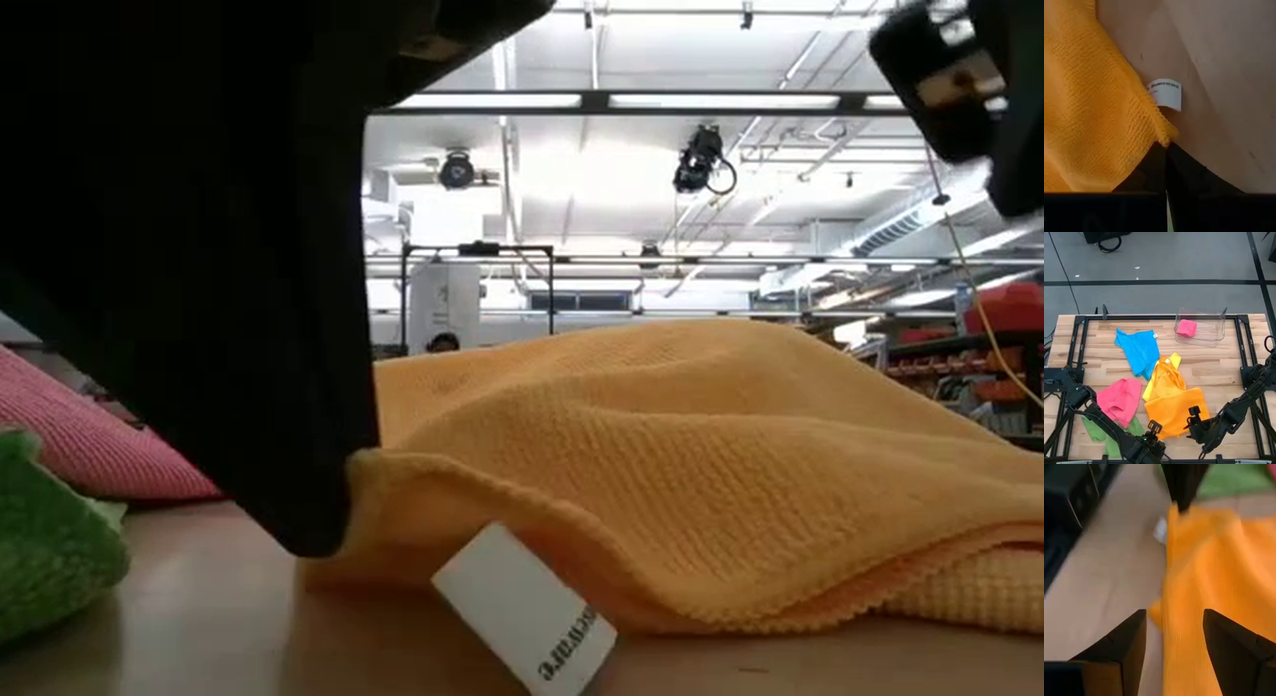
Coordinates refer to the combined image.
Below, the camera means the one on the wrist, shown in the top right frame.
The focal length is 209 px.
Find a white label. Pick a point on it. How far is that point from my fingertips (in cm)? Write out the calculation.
Where the fingertips would meet: pixel (1168, 154), depth ≈ 11.0 cm
White label: pixel (1166, 93), depth ≈ 11.1 cm
Ahead = object depth - fingertip depth = 11.1 - 11.0 = 0.1 cm
Right of the fingertips ≈ -0.1 cm
Down from the fingertips ≈ -3.2 cm
Total distance = √(ahead² + right² + down²) = √(0.1² + (-0.1)² + (-3.2)²) = 3.2 cm
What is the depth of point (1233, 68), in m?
0.109
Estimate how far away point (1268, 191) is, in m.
0.108
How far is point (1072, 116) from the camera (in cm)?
11.6
